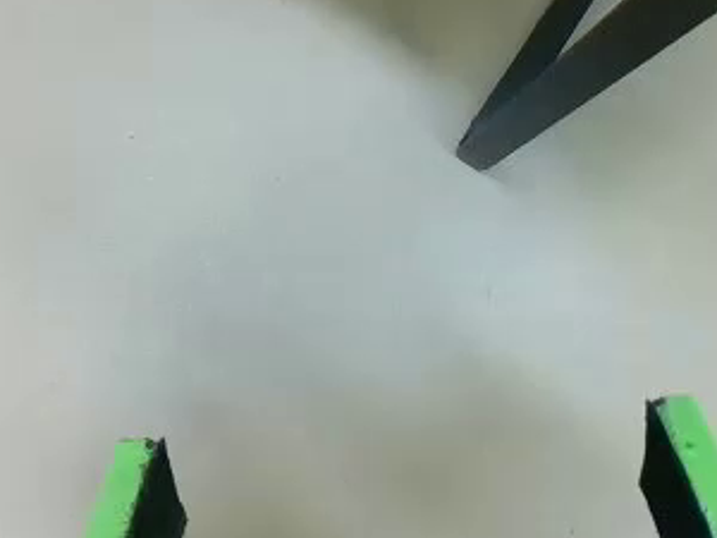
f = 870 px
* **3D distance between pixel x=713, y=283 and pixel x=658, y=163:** 4 centimeters
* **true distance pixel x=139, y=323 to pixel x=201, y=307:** 2 centimeters
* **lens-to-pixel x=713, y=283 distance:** 27 centimeters
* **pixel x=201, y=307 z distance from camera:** 25 centimeters
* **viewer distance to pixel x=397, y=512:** 26 centimeters
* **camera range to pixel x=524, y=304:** 26 centimeters
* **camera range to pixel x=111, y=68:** 25 centimeters
